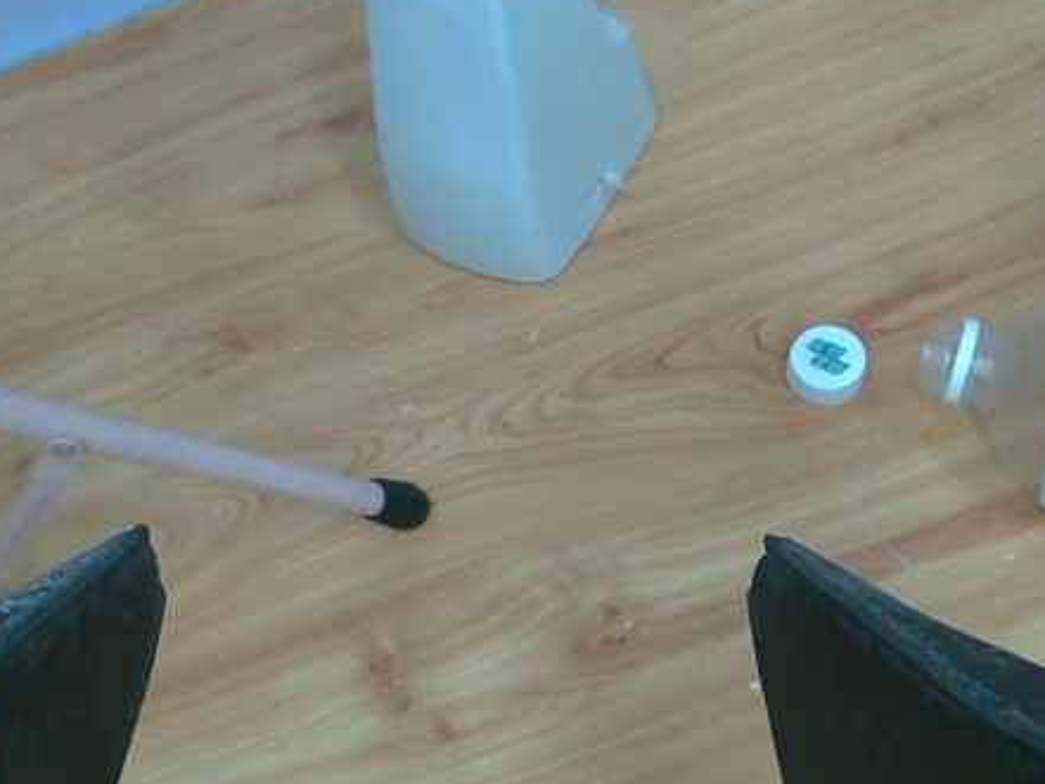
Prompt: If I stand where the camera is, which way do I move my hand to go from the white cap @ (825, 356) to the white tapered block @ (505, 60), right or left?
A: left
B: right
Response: A

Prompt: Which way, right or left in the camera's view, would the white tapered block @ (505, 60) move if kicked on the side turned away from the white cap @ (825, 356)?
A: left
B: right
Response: B

